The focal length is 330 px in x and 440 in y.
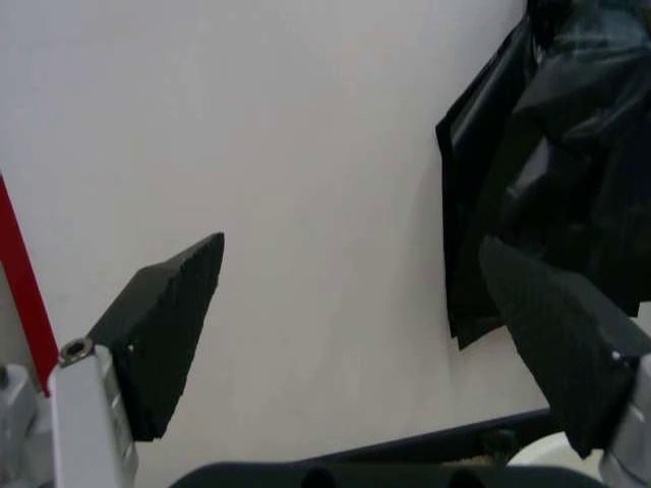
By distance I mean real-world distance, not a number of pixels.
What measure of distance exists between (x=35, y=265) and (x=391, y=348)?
1.801 feet

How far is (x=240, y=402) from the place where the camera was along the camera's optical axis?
1.804ft

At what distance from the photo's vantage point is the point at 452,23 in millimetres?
450

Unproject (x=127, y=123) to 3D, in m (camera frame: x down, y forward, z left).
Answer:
(-0.127, 0.441, 0.267)

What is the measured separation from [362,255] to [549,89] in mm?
298

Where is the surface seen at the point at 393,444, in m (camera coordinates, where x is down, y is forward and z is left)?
(0.266, 0.589, -0.124)

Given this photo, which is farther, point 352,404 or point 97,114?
point 352,404

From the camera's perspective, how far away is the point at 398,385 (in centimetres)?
56.8

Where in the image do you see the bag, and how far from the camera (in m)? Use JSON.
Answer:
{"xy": [559, 174], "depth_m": 0.450}

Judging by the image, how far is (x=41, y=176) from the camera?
44.7cm

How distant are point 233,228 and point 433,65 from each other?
336mm

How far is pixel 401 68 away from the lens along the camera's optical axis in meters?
0.457

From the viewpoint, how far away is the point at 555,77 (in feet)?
1.376

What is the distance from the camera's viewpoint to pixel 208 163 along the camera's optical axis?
0.462 metres

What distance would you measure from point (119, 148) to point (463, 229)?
19.26 inches

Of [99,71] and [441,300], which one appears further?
[441,300]

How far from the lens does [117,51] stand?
1.383ft
